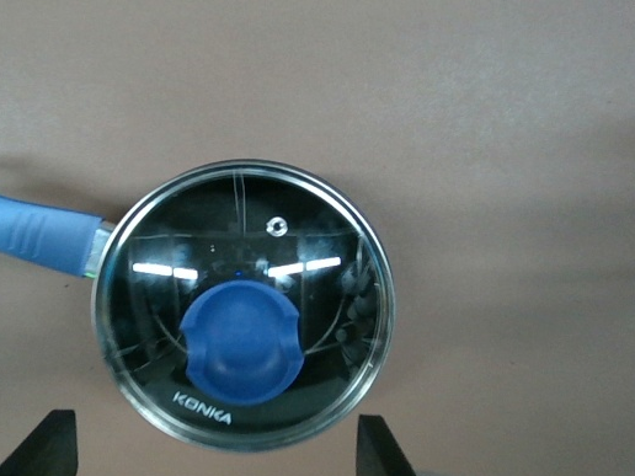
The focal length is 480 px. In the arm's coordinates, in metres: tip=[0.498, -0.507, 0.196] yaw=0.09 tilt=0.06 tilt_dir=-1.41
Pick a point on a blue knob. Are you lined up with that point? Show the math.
Blue knob: at (241, 341)
Spot straight below the gripper: (225, 367)
Error right in the image ≈ 0.008 m
Error up in the image ≈ 0.012 m
Image right, in the arm's axes = (cos(yaw), sin(yaw)) = (cos(0.09), sin(0.09)) = (0.996, 0.090)
Image up, in the arm's axes = (-sin(yaw), cos(yaw)) = (-0.090, 0.996)
Move = error right × image right + error up × image up = 0.008 × (0.996, 0.090) + 0.012 × (-0.090, 0.996) = (0.007, 0.013) m
Goal = tip + move = (0.498, -0.507) + (0.007, 0.013) = (0.505, -0.494) m
Distance to move = √(0.007² + 0.013²) = 0.015 m
Lined up (within 0.02 m)? 0.015 < 0.02, so yes
